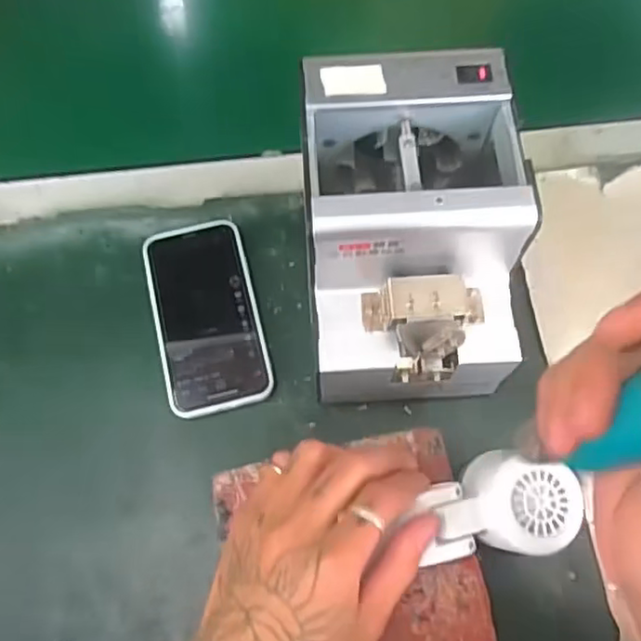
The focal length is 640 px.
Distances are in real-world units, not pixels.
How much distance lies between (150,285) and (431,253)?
0.707ft

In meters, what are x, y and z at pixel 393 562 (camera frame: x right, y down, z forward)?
(0.038, 0.125, 0.328)

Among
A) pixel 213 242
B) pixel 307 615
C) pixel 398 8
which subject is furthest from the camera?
pixel 398 8

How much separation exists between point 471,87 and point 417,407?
0.211m

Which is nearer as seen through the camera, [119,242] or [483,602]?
[483,602]

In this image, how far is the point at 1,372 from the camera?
0.462 metres

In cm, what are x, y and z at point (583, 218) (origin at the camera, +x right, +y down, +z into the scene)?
(21.4, -8.3, 51.8)

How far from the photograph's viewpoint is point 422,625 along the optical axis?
35.8 cm

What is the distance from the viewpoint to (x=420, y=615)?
360 mm

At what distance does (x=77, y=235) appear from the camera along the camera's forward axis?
498 millimetres

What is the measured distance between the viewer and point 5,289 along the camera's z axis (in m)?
0.483

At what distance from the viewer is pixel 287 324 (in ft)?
1.553

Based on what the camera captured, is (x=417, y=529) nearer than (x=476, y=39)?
Yes

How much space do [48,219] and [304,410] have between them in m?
0.252

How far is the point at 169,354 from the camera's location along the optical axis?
45.5 cm

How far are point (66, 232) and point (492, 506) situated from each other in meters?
0.370

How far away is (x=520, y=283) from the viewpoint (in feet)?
1.577

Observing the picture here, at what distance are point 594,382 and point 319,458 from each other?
0.520ft

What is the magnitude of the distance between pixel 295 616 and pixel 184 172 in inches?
14.32

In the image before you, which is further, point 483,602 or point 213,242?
point 213,242

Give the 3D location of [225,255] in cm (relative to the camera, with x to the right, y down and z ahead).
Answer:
(-7.2, -5.0, 48.4)

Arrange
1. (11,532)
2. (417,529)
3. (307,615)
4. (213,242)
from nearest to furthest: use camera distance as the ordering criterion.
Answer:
(307,615) → (417,529) → (11,532) → (213,242)

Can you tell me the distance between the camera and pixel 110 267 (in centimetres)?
49.4
